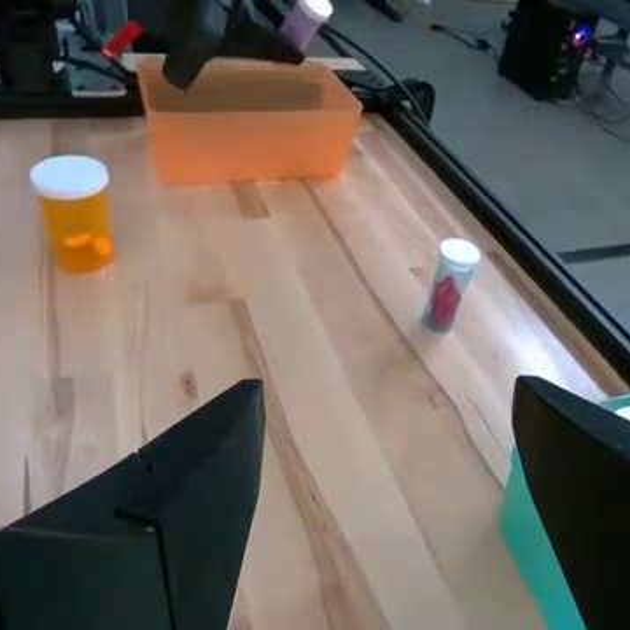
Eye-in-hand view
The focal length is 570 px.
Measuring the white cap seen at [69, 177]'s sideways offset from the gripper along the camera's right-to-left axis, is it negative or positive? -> positive
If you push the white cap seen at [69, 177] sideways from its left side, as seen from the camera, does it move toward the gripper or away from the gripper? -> toward the gripper
